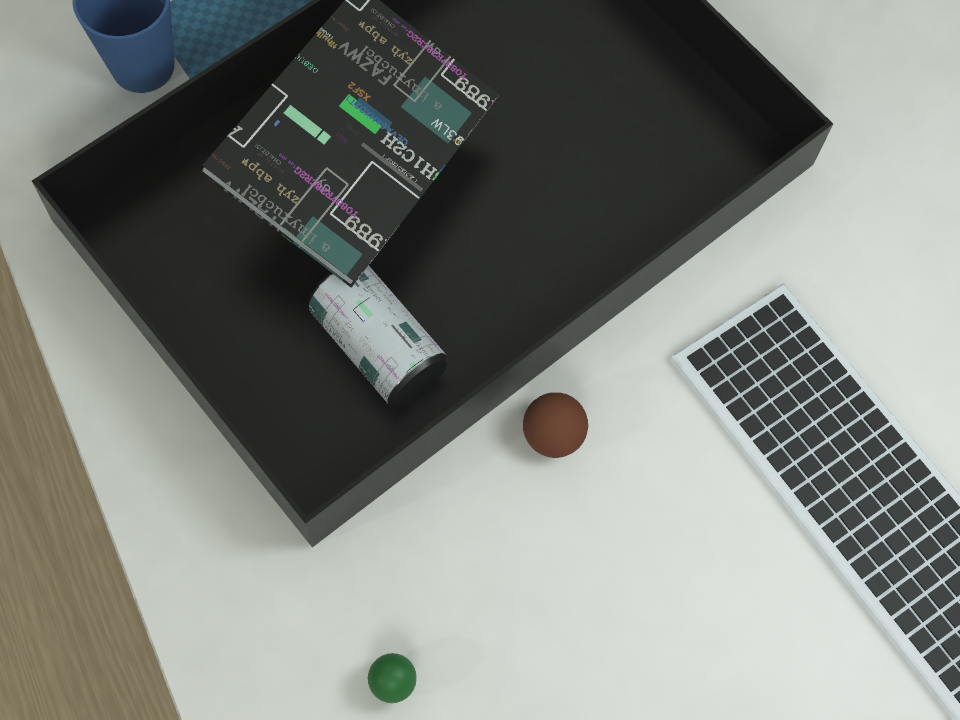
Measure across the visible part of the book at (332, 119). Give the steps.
Actual span: about 16.1 cm
Opposite edges: (278, 77), (425, 190)
Apparent span = sqrt((425 - 278)^2 + (190 - 77)^2) = 185 px
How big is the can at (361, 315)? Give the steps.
Actual span: about 13.3 cm
Opposite edges: (326, 275), (426, 390)
Apparent span = sqrt((426 - 326)^2 + (390 - 275)^2) = 152 px
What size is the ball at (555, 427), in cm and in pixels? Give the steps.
Actual span: about 5.5 cm
Opposite edges: (555, 392), (555, 457)
Apparent span = 457 - 392 = 65 px
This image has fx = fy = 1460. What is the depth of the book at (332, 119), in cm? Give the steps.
Distance from the camera = focal length * actual span / apparent span = 1460 * 16.1 / 185 = 127.1 cm
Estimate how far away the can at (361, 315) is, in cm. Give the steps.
Distance from the camera = focal length * actual span / apparent span = 1460 * 13.3 / 152 = 127.8 cm
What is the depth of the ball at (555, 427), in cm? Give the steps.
Distance from the camera = focal length * actual span / apparent span = 1460 * 5.5 / 65 = 123.5 cm
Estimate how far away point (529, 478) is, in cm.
127.5
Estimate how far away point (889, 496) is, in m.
1.262
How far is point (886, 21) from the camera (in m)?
1.467
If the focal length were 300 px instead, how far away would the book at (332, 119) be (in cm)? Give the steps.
Distance from the camera = focal length * actual span / apparent span = 300 * 16.1 / 185 = 26.1 cm
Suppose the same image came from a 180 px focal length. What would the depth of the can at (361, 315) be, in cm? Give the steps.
Distance from the camera = focal length * actual span / apparent span = 180 * 13.3 / 152 = 15.8 cm
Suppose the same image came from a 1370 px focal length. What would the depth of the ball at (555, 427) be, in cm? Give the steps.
Distance from the camera = focal length * actual span / apparent span = 1370 * 5.5 / 65 = 115.9 cm
